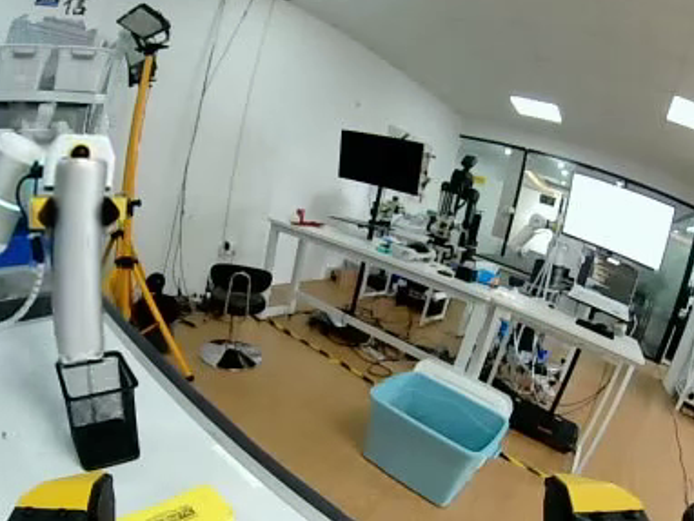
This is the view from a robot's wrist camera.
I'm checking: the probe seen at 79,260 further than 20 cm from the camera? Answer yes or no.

yes

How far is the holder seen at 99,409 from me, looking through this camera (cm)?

28.3 cm

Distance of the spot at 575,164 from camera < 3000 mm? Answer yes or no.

no

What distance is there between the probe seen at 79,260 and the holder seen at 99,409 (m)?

0.141 m

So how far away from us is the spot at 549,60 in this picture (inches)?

111.0 in

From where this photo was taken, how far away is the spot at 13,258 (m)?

1.305 m

